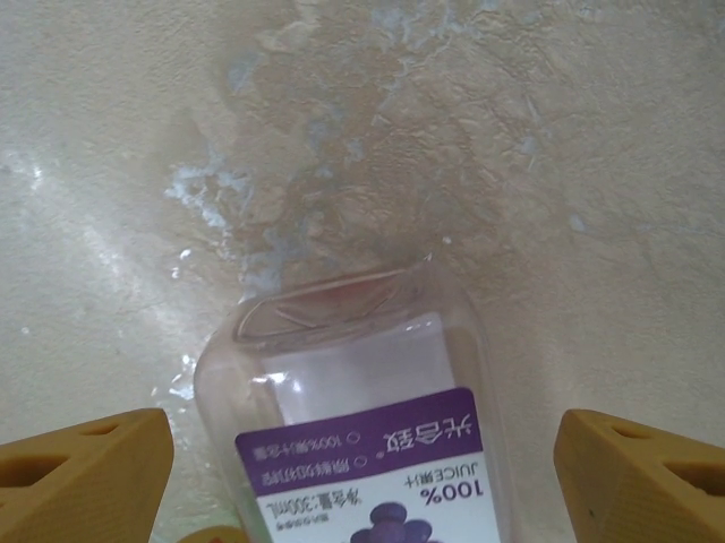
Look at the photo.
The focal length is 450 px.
> Point to the purple-label bottle.
(363, 407)
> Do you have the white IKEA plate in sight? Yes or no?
No
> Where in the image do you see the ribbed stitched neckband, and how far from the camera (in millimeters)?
Not in frame
